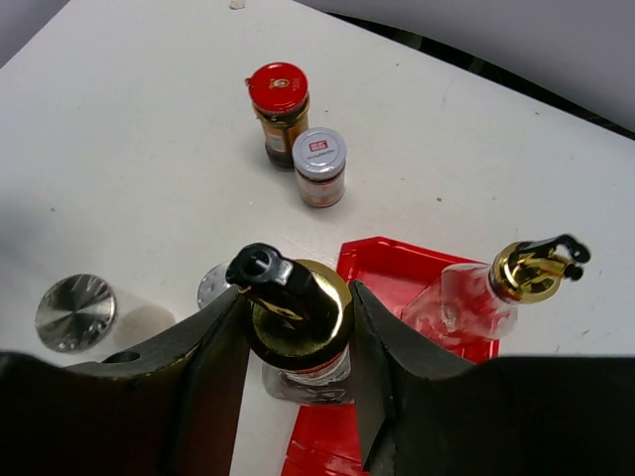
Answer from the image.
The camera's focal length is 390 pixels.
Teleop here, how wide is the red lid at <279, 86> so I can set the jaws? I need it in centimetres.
Best guess: 6.3cm.
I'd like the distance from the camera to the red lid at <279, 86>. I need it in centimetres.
About 42.0cm.
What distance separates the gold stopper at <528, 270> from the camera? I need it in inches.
Around 8.1in.
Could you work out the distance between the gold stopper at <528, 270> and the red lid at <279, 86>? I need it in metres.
approx 0.323m
